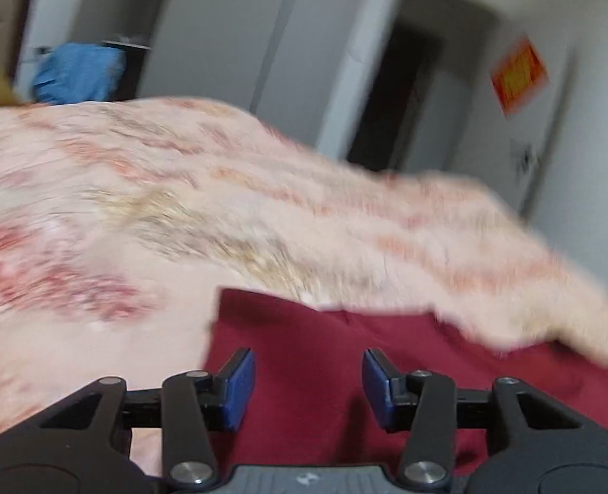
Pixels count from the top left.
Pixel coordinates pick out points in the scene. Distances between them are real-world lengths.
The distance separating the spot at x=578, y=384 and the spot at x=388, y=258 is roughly 30 cm.
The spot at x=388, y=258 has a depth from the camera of 53 cm.
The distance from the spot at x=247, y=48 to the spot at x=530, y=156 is 186 cm.
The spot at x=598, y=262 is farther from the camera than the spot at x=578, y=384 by 142 cm.
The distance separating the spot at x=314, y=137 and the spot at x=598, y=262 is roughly 193 cm.
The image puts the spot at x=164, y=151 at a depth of 74 cm.
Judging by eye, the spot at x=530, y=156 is 196 cm from the camera.
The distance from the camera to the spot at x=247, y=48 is 236 cm.
